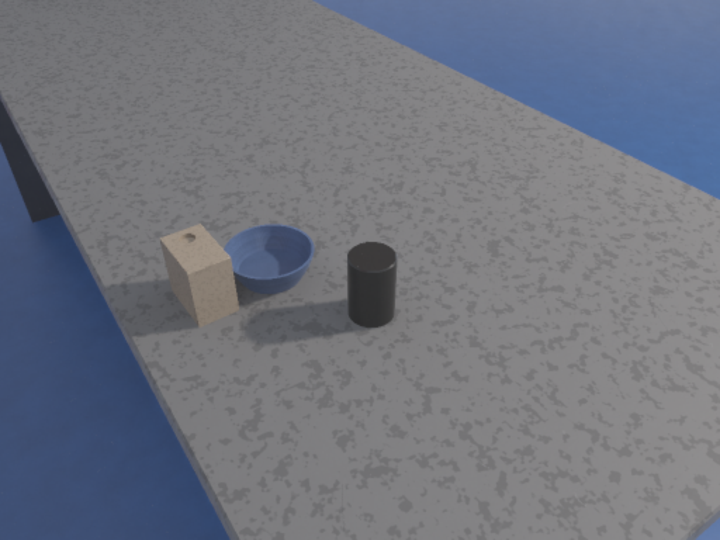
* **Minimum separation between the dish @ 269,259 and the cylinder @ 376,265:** 4.6 centimeters
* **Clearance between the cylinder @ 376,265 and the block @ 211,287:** 9.7 centimeters
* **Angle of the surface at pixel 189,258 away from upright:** 90°
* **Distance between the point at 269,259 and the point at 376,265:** 14.1 centimeters
